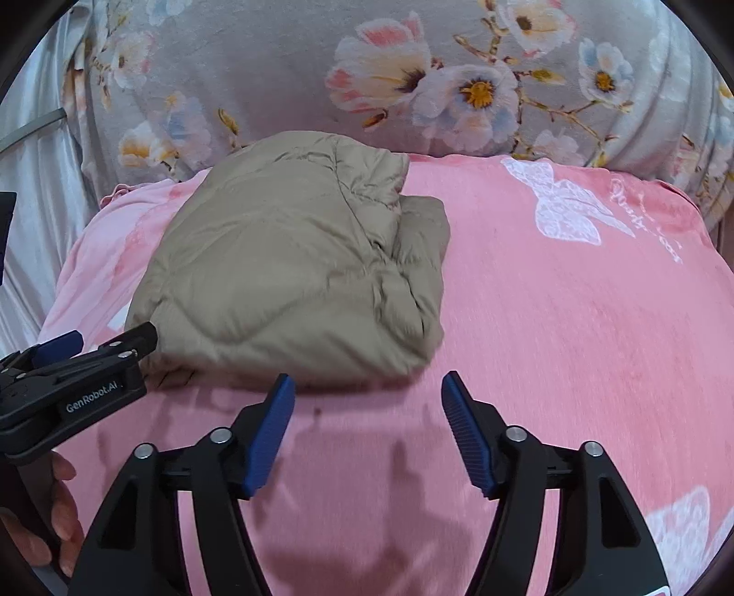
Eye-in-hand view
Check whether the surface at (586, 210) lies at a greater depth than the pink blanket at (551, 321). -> yes
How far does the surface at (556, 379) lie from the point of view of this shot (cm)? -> 17.2
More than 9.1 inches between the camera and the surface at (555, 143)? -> yes
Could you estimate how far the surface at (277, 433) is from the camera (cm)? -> 9.3
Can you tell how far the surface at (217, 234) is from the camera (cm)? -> 17.6
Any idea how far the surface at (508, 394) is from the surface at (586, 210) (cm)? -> 37.9
